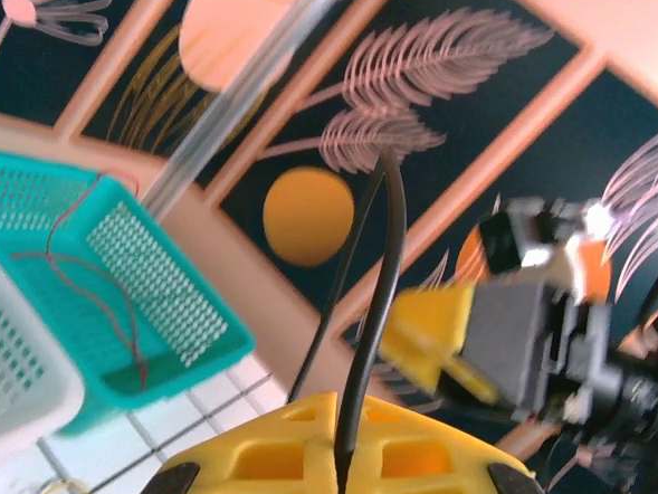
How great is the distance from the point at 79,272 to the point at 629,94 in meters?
0.828

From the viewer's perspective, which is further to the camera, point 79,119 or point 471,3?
point 471,3

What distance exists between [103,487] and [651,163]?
803mm

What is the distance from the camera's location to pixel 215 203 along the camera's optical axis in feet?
2.879

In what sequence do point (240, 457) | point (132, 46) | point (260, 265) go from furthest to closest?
point (260, 265) > point (132, 46) > point (240, 457)

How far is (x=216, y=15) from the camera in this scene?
68.6cm

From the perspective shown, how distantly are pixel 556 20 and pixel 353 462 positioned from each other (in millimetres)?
803

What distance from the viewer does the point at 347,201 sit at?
2.608ft

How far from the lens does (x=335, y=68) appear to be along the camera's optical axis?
0.797 meters

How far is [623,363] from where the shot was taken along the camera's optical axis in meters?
0.236

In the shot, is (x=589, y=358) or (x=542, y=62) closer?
(x=589, y=358)

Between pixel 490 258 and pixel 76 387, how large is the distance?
325 mm

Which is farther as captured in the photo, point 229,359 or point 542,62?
point 542,62

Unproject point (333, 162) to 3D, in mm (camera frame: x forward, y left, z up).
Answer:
(802, -8, 152)

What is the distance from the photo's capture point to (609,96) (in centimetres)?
66.0

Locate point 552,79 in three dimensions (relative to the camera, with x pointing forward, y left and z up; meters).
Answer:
(0.684, -0.345, 0.258)

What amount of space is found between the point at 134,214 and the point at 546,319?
1.920 ft

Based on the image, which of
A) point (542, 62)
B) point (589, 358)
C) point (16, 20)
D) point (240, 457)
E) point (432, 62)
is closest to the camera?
point (240, 457)

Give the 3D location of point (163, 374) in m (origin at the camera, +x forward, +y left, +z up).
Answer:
(0.564, 0.214, -0.165)

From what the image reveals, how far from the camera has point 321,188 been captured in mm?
810

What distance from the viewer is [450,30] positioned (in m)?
0.733

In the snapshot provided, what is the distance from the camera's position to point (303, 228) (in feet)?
2.696

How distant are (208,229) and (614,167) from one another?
710 mm
